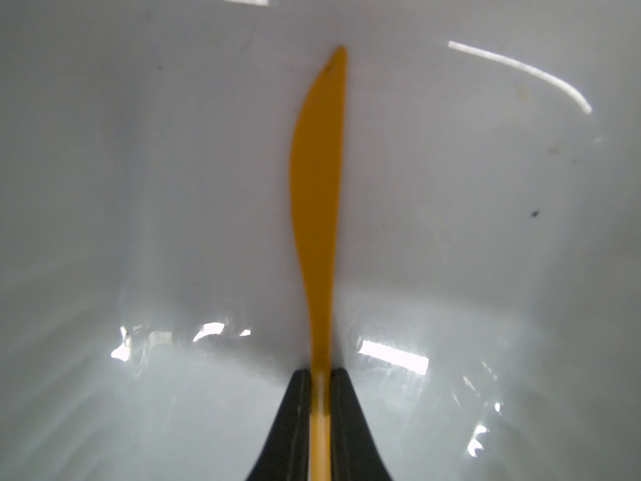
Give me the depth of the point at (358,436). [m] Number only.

0.067

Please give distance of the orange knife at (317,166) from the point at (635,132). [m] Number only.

0.081

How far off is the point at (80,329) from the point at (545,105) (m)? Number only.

0.139

